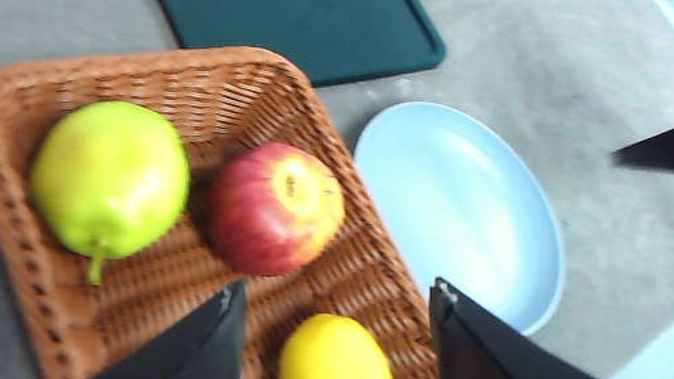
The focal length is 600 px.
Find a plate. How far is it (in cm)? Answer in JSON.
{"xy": [465, 209], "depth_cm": 49.7}
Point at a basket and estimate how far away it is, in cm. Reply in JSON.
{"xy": [231, 99], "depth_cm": 38.9}
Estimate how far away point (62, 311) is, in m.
0.254
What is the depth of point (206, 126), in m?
0.394
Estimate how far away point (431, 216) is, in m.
0.475
